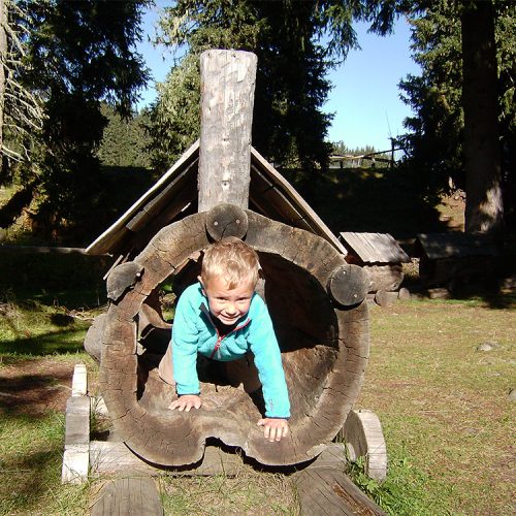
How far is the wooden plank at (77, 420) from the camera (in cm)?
368.4
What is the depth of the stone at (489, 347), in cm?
835.9
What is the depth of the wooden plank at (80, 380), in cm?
468.4
